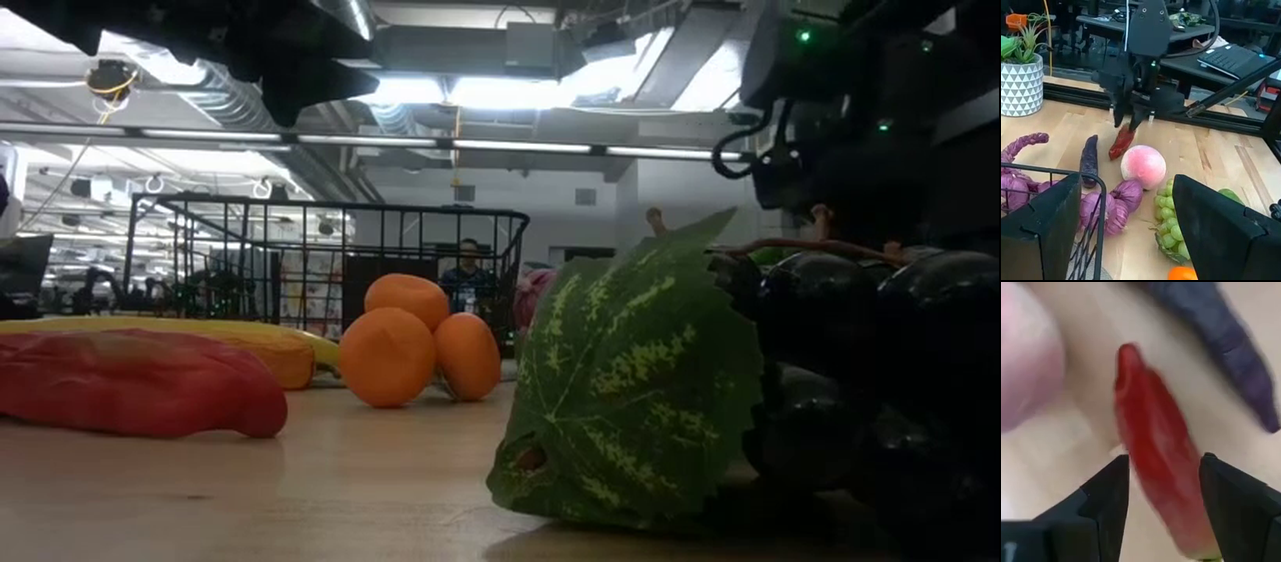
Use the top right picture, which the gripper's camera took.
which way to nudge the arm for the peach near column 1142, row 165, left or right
right
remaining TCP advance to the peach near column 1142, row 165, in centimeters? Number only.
28
